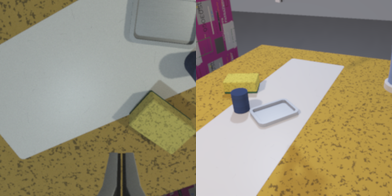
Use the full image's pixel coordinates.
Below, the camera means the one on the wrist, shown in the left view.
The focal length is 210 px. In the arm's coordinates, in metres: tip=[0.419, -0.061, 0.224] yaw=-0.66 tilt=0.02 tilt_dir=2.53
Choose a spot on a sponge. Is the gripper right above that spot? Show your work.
Sponge: pixel (161, 122)
Going straight down, the gripper lands at: (125, 47)
Offset right in the picture ≈ 0.064 m
Offset up in the picture ≈ -0.121 m
Picture right, in the arm's axes = (cos(yaw), sin(yaw)) = (cos(-0.66), sin(-0.66)) = (0.790, -0.613)
Picture up, in the arm's axes = (-sin(yaw), cos(yaw)) = (0.613, 0.790)
Move = offset right × picture right + offset up × picture up = 0.064 × (0.790, -0.613) + (-0.121) × (0.613, 0.790) = (-0.024, -0.135) m
New position = tip + move = (0.419, -0.061) + (-0.024, -0.135) = (0.395, -0.196) m
Distance to move = √((-0.024)² + (-0.135)²) = 0.137 m
Lined up (within 0.02 m)? 0.137 ≥ 0.02, so no
